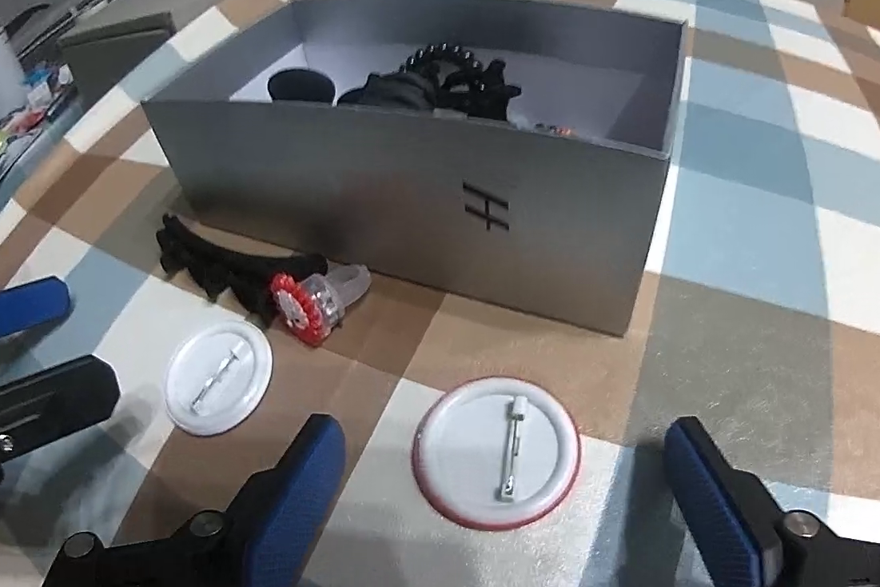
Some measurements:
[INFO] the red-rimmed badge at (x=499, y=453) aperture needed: 1.7in
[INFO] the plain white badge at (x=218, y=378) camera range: 5.3in
